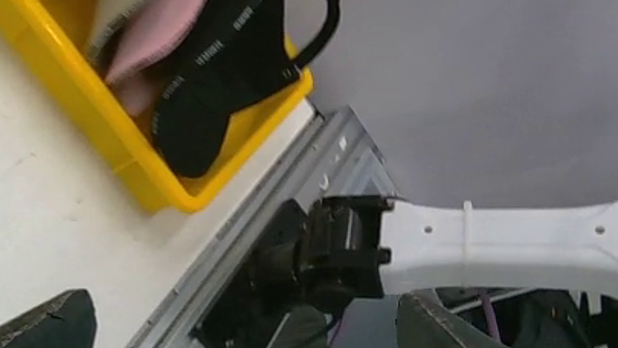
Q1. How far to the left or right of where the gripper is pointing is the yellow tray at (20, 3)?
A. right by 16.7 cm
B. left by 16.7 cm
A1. B

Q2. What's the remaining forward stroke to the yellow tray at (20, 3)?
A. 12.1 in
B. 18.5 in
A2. A

